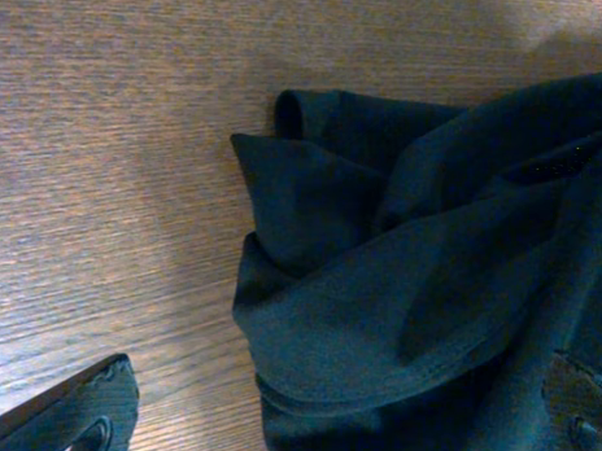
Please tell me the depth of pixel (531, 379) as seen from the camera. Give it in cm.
It's about 12.9 cm away.
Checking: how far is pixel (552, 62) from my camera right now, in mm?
Its depth is about 183 mm.
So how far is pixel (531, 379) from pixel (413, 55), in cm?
About 12.7 cm apart.
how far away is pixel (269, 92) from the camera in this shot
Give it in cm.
Around 15.1 cm.
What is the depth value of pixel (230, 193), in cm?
It's about 15.4 cm away.
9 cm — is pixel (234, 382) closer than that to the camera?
no
